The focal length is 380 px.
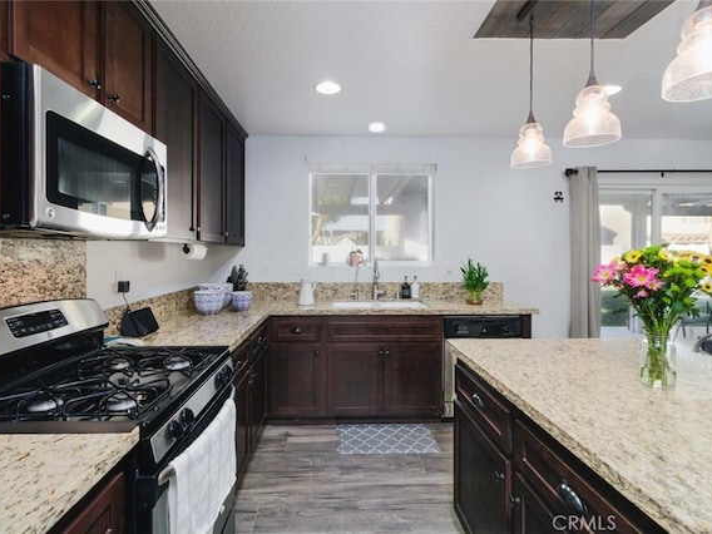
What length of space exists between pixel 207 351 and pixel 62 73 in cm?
111

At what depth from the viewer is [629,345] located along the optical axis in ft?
5.83

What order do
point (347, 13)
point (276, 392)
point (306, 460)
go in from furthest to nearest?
1. point (276, 392)
2. point (306, 460)
3. point (347, 13)

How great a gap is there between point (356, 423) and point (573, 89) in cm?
282

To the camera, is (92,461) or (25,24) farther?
(25,24)

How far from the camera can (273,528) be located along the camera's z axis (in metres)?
1.85

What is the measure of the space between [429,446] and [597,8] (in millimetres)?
2617

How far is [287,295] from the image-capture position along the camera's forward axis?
3536mm

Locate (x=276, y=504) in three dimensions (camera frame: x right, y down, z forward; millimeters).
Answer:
(-428, 1271, 2027)

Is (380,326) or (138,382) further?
(380,326)

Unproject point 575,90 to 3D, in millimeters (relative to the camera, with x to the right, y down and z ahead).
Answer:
(1452, -1165, 2546)

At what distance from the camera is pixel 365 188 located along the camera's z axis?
12.1 feet

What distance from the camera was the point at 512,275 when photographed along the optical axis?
3666 mm

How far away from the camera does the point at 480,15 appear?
1.71 m

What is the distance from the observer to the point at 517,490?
48.5 inches

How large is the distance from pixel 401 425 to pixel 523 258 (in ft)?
6.36

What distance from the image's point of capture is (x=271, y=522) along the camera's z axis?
6.22 feet

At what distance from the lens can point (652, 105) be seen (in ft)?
9.34

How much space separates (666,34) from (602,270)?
151cm

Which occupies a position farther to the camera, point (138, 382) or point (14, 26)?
point (138, 382)

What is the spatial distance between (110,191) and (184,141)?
1000mm

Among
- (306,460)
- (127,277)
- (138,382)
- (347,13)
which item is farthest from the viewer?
(306,460)

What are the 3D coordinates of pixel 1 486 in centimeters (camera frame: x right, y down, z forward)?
(-65, 40, 68)
